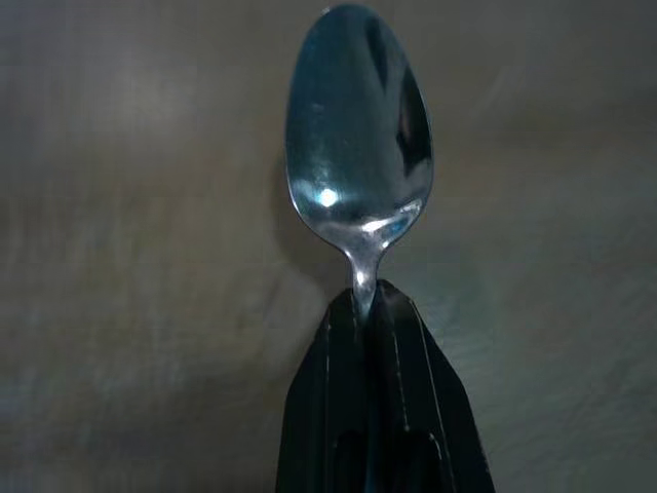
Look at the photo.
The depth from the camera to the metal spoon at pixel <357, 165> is 10.7 cm.
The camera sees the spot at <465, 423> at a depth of 6.5 cm.
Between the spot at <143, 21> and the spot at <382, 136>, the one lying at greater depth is the spot at <143, 21>.
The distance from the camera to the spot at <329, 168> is 10.7 cm.
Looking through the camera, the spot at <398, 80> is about 10.8 cm away.
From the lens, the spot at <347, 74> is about 10.4 cm away.
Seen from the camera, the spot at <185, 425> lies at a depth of 11.4 cm.
